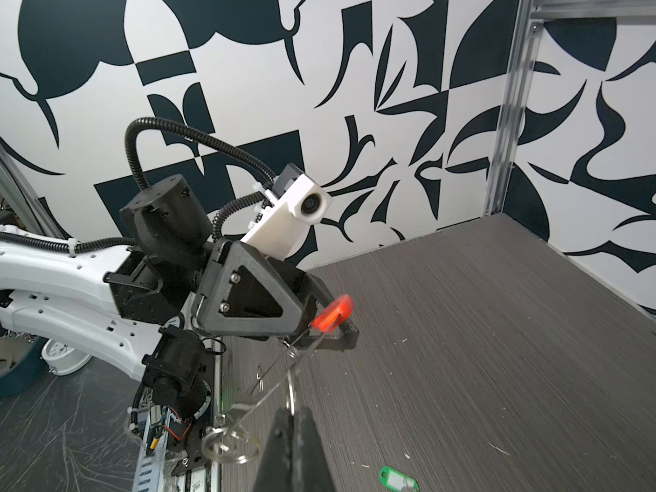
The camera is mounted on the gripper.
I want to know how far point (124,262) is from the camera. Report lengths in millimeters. 326 mm
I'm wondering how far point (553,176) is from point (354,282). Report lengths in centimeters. 46.3 cm
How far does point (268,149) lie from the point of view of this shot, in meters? 0.648 m
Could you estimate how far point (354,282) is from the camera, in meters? 0.703 m
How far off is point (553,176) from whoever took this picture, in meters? 0.711 m
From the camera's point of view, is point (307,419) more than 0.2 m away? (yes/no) No
